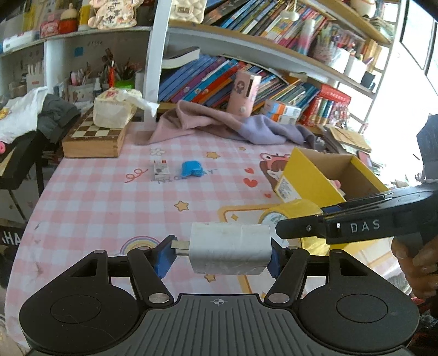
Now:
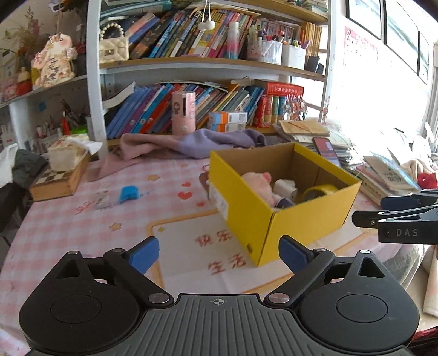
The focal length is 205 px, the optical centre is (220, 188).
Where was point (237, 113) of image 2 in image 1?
[292, 107]
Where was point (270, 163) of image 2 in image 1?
[331, 169]
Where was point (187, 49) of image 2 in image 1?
[261, 31]
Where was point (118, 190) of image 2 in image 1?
[176, 162]
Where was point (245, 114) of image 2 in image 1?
[299, 109]
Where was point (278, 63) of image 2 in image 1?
[341, 72]
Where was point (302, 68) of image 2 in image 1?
[358, 81]
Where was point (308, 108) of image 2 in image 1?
[350, 118]
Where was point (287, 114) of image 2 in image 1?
[334, 119]
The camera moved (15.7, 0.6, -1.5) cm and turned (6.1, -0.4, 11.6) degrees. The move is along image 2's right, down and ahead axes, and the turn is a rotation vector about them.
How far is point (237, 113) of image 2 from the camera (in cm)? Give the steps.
Match in image 1: (292, 107)
Lens distortion: too large to triangulate
Estimated depth ≈ 74.8 cm
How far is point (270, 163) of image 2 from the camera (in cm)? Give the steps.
Match in image 1: (331, 169)
Lens distortion: too large to triangulate
Estimated depth ≈ 49.2 cm
